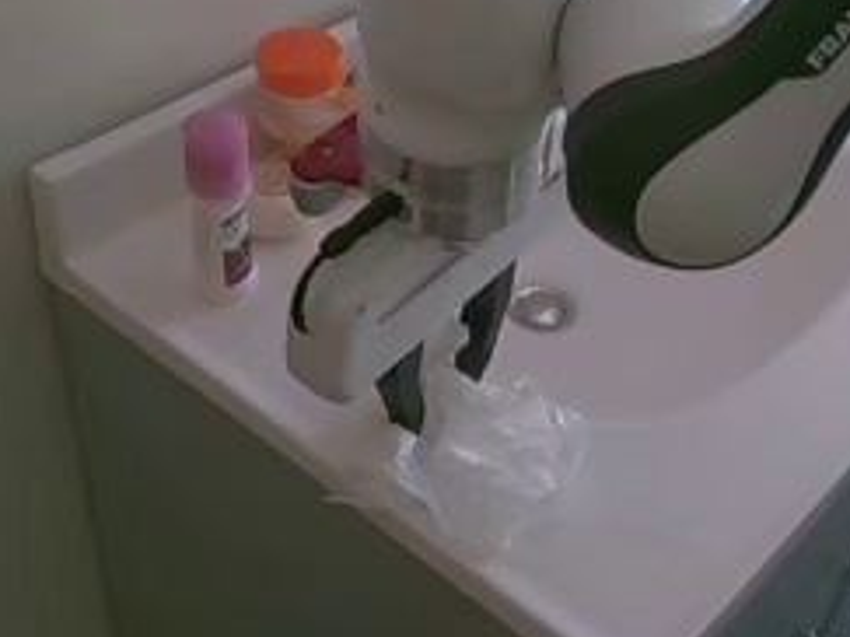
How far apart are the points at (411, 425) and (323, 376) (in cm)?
12.0
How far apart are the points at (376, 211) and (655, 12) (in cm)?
16.5
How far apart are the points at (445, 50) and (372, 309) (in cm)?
13.6
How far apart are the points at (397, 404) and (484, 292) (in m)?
0.08
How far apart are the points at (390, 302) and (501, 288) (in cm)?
12.1
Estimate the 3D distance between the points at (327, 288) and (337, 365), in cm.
4.0
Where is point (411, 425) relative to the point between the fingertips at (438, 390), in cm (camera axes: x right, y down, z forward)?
-1.1, 1.7, -3.5
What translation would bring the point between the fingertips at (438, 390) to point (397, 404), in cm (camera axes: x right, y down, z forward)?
-1.7, 0.5, -4.9
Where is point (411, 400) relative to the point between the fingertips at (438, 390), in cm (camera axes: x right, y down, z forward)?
-0.9, 0.3, -5.3
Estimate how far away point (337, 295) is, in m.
0.62
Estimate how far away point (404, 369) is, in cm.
71.3
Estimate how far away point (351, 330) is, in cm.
62.8
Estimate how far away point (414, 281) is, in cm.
66.0
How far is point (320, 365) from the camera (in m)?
0.64
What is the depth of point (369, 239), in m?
0.63
